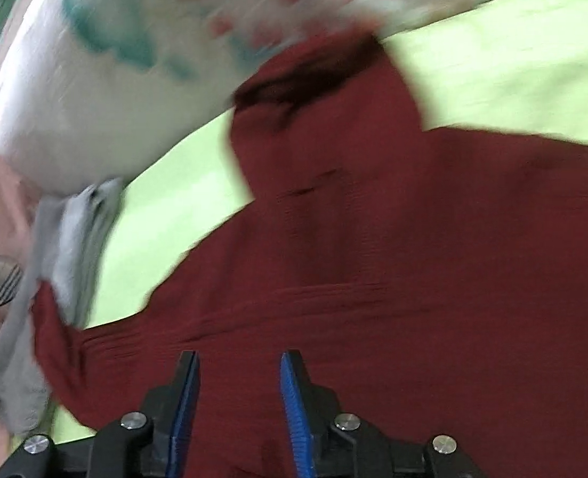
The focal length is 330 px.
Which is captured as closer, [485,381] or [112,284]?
[485,381]

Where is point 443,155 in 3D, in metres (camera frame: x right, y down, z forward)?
(0.105, -0.059, 0.207)

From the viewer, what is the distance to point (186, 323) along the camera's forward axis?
0.257 meters

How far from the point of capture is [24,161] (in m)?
0.496

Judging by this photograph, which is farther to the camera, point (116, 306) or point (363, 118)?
point (116, 306)

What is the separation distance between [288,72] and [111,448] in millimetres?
341

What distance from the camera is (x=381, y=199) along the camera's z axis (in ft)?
0.722

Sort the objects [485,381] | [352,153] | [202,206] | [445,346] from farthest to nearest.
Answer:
[202,206] > [352,153] > [445,346] > [485,381]

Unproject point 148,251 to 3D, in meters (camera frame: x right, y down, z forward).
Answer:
(-0.191, 0.014, 0.400)

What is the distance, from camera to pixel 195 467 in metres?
0.171

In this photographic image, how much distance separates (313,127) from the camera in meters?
0.297

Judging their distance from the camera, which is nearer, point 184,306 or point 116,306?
point 184,306

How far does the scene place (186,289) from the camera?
28.9 centimetres

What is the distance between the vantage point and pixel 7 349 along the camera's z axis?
42.9 centimetres

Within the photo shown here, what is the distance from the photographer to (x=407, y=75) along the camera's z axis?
276mm

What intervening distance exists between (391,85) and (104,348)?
39.4 centimetres

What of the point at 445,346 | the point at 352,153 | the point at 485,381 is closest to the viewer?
the point at 485,381

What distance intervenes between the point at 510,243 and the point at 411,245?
6.3cm

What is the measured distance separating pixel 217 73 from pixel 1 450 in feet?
2.499

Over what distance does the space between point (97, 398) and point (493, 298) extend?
1.190 ft

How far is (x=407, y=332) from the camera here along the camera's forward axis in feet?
0.532

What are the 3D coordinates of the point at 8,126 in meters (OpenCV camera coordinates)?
(-0.541, -0.249, 0.431)

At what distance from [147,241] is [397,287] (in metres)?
0.345
